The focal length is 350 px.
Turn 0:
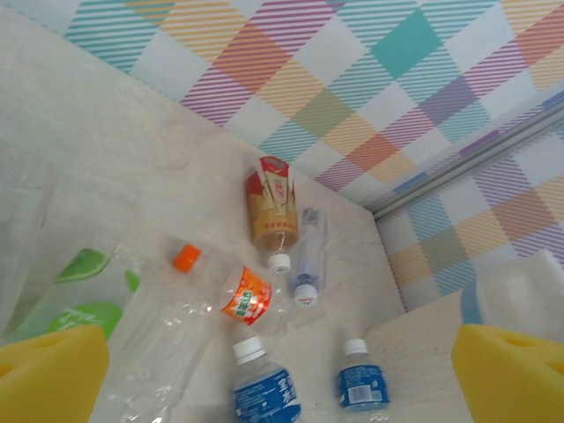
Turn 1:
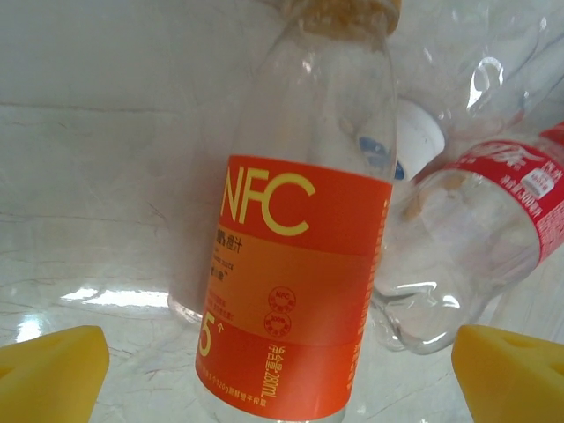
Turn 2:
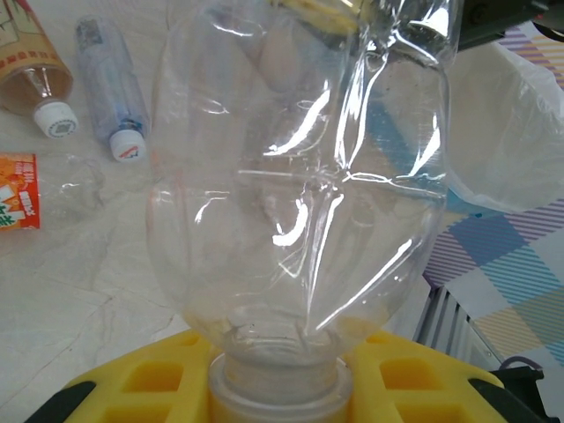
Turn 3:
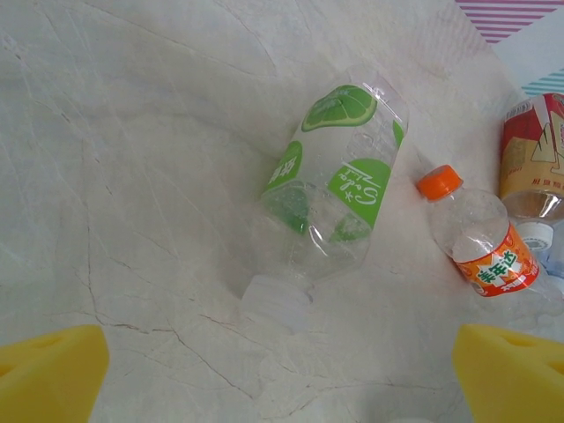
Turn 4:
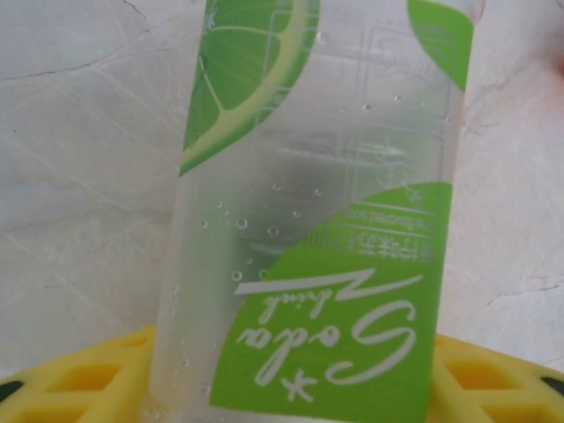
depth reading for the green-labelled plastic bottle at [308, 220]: 60 mm
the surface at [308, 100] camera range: 61 mm
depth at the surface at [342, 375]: 58 mm
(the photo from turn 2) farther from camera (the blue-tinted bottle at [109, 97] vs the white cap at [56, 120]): the blue-tinted bottle
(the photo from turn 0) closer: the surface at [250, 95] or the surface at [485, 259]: the surface at [250, 95]
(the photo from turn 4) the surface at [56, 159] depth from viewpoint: 104 mm
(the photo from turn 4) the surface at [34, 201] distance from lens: 102 mm
